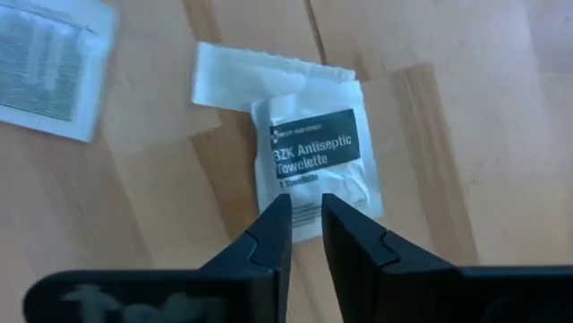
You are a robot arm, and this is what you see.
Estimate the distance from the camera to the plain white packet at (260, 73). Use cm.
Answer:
approx. 11.1 cm
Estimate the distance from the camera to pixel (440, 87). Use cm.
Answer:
approx. 11.8 cm
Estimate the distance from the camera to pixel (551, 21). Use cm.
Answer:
approx. 11.9 cm
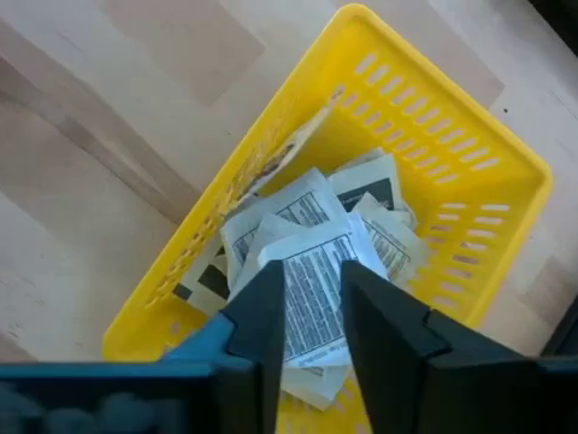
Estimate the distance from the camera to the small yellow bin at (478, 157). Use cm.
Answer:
approx. 17.4 cm
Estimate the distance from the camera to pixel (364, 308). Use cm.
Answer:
approx. 8.6 cm
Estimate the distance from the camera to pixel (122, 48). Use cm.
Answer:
approx. 17.8 cm
